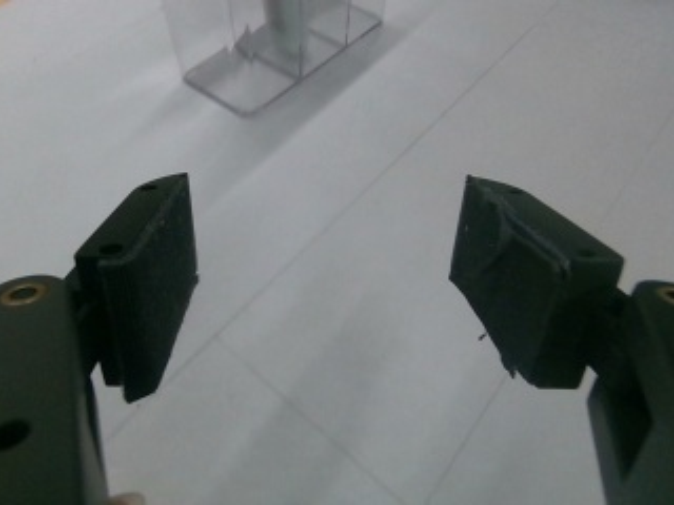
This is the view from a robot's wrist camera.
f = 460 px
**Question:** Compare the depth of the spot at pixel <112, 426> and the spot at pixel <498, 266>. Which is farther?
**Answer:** spot at pixel <112, 426>

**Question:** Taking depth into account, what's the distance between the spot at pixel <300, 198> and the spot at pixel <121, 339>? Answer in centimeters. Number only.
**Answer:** 14.6

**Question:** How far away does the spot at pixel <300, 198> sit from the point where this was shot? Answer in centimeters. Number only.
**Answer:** 21.7

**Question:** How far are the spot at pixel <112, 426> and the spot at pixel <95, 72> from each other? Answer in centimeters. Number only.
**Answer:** 21.5

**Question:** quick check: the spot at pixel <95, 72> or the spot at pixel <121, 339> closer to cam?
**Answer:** spot at pixel <121, 339>

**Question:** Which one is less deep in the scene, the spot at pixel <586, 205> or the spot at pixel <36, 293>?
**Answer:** spot at pixel <36, 293>

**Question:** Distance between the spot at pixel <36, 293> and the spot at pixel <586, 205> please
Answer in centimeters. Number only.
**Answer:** 22.5

